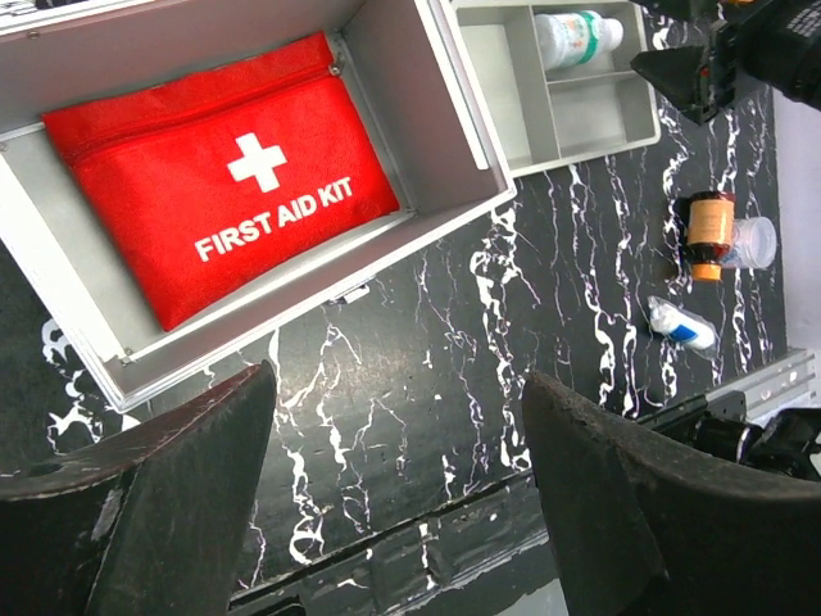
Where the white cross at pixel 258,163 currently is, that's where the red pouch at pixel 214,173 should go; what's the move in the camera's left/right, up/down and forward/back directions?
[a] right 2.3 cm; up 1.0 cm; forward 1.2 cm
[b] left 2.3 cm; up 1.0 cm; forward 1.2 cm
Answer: [a]
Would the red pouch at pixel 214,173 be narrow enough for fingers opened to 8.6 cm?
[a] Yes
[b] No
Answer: [b]
